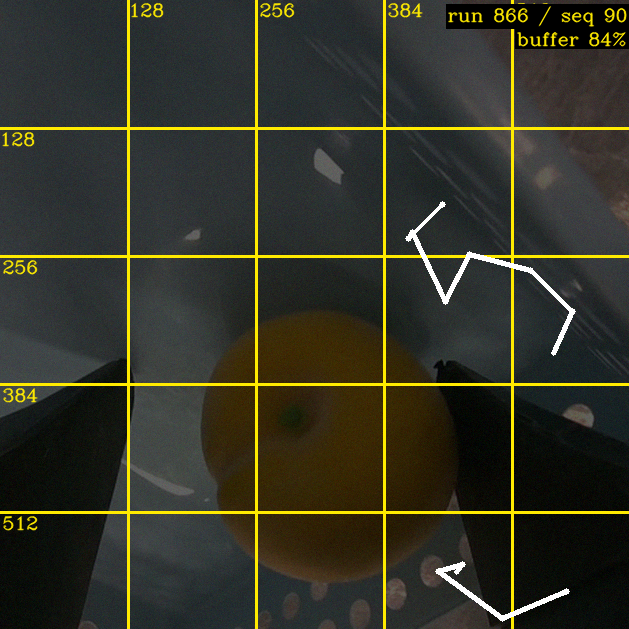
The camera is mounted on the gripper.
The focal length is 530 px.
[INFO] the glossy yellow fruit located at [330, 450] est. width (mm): 55
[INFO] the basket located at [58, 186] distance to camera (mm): 127
